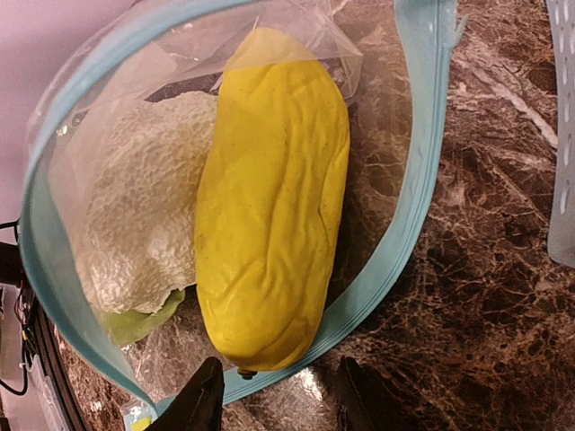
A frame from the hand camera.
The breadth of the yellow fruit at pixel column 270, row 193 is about 4.8 centimeters.
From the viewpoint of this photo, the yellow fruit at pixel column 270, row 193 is 9.0 centimeters away.
